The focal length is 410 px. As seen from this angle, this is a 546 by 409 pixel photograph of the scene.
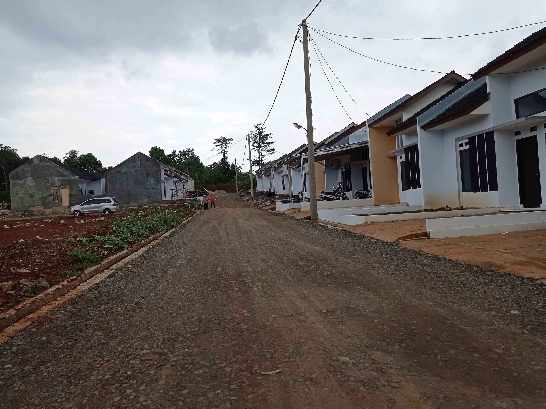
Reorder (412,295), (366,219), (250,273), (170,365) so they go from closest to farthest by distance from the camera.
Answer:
(170,365)
(412,295)
(250,273)
(366,219)

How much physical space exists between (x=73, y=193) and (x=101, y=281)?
3885cm

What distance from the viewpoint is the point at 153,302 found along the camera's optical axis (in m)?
5.79

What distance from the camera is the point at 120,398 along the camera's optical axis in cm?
309

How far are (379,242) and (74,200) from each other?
39.1 metres

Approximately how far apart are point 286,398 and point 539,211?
1038cm

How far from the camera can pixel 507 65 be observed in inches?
489

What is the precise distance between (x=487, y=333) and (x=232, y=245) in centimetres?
810

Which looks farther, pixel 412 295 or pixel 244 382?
pixel 412 295

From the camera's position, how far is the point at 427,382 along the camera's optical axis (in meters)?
3.08

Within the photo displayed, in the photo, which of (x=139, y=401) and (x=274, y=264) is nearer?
(x=139, y=401)

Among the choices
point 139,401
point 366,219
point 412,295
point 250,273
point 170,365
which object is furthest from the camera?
point 366,219

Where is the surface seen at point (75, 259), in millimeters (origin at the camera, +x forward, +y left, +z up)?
(8977, 4275, -1193)

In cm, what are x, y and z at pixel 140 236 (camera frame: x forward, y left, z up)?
(1432, 459, -109)

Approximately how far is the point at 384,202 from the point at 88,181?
38720 millimetres

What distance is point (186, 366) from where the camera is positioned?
357 centimetres

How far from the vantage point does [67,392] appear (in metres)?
3.23

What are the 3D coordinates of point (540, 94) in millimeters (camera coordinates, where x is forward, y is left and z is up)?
(12320, -7975, 3263)

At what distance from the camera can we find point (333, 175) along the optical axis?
3422 cm

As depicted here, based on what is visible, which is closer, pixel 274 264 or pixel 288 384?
pixel 288 384

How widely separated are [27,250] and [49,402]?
7.49m

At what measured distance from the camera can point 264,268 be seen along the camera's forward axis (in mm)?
7910

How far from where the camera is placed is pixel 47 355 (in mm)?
4047
